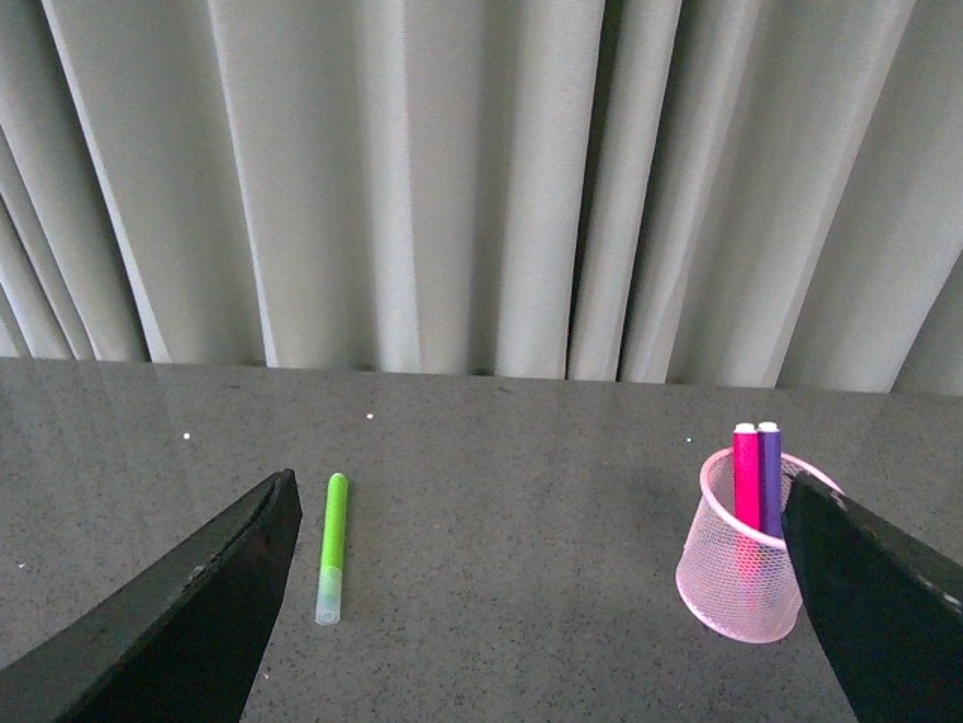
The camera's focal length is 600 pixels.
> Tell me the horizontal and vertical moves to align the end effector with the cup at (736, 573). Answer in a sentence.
Centering the claw on the cup at (736, 573) means moving it 15.0 centimetres to the right and 22.6 centimetres down.
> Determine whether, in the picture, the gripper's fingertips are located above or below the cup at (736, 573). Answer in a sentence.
In the picture, the gripper's fingertips are above the cup at (736, 573).
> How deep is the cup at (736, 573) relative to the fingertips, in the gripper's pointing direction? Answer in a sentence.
Along where the gripper points, the separation between its tips and the cup at (736, 573) is 18.1 centimetres.
